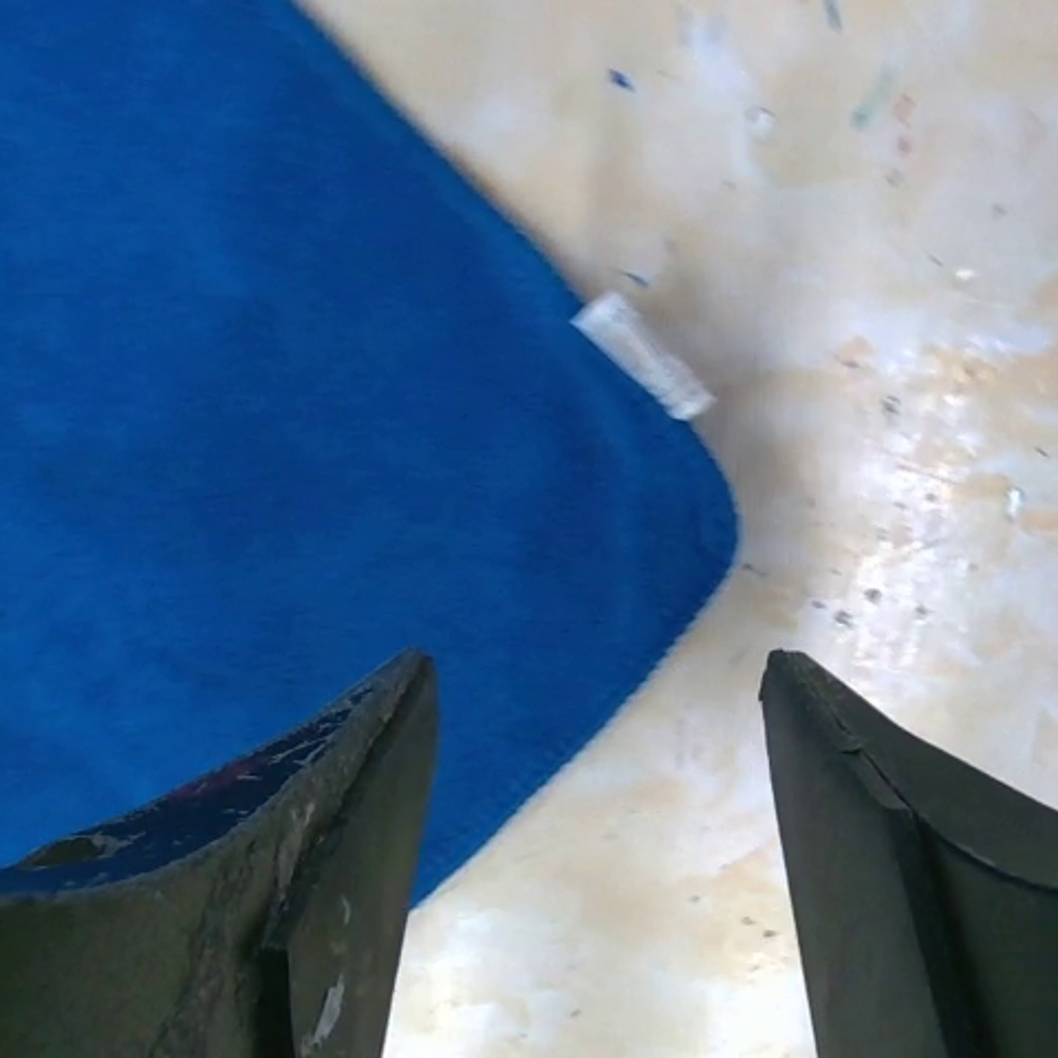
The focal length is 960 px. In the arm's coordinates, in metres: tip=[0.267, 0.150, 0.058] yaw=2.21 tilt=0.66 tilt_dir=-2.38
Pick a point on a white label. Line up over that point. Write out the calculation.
White label: at (607, 320)
Spot straight below the gripper: (630, 593)
Gap right in the image ≈ -0.005 m
Gap up in the image ≈ 0.054 m
Image right, in the arm's axes = (cos(yaw), sin(yaw)) = (cos(2.21), sin(2.21)) = (-0.597, 0.803)
Image up, in the arm's axes = (-sin(yaw), cos(yaw)) = (-0.803, -0.597)
Move = gap right · image right + gap up · image up = -0.005 · (-0.597, 0.803) + 0.054 · (-0.803, -0.597) = (-0.040, -0.036) m
New position = tip + move = (0.267, 0.150) + (-0.040, -0.036) = (0.227, 0.114) m
Length of the move = √((-0.040)² + (-0.036)²) = 0.054 m
Lined up to begin with (within 0.02 m)? 0.054 ≥ 0.02, so no
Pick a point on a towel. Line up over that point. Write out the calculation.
Towel: at (173, 430)
Spot straight below the gripper: (630, 593)
Gap right in the image ≈ -0.091 m
Gap up in the image ≈ 0.032 m
Image right, in the arm's axes = (cos(yaw), sin(yaw)) = (cos(2.21), sin(2.21)) = (-0.597, 0.803)
Image up, in the arm's axes = (-sin(yaw), cos(yaw)) = (-0.803, -0.597)
Move = gap right · image right + gap up · image up = -0.091 · (-0.597, 0.803) + 0.032 · (-0.803, -0.597) = (0.029, -0.092) m
New position = tip + move = (0.267, 0.150) + (0.029, -0.092) = (0.296, 0.058) m
Length of the move = √(0.029² + (-0.092)²) = 0.096 m
Lined up to begin with (within 0.02 m)? 0.096 ≥ 0.02, so no
